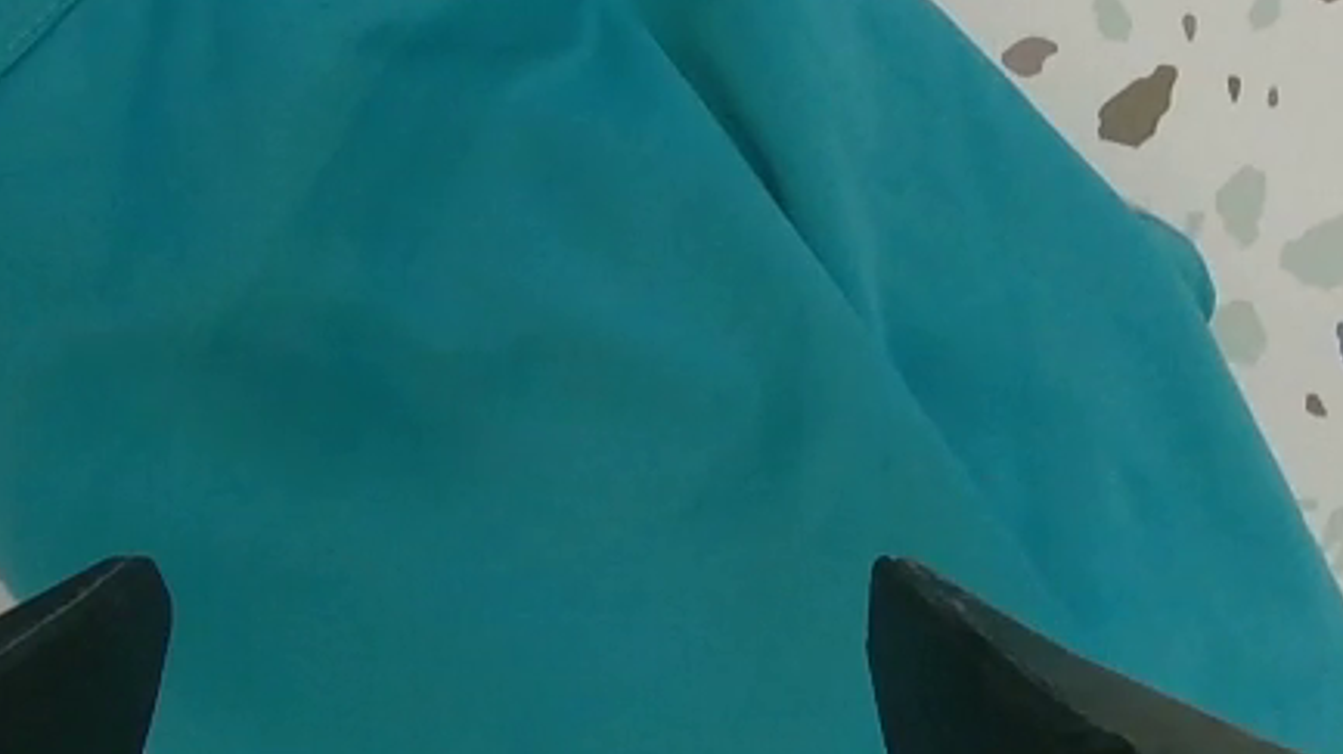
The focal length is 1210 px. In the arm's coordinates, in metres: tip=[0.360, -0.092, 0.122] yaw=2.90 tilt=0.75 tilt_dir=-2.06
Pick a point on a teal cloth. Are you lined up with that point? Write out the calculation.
Teal cloth: pixel (445, 221)
Going straight down, the gripper lands at: (420, 449)
Error right in the picture ≈ 0.005 m
Error up in the picture ≈ 0.046 m
Picture right, in the arm's axes = (cos(yaw), sin(yaw)) = (cos(2.90), sin(2.90)) = (-0.971, 0.239)
Picture up, in the arm's axes = (-sin(yaw), cos(yaw)) = (-0.239, -0.971)
Move = error right × picture right + error up × picture up = 0.005 × (-0.971, 0.239) + 0.046 × (-0.239, -0.971) = (-0.016, -0.043) m
New position = tip + move = (0.360, -0.092) + (-0.016, -0.043) = (0.344, -0.135) m
Distance to move = √((-0.016)² + (-0.043)²) = 0.046 m
Lined up (within 0.02 m)? 0.046 ≥ 0.02, so no
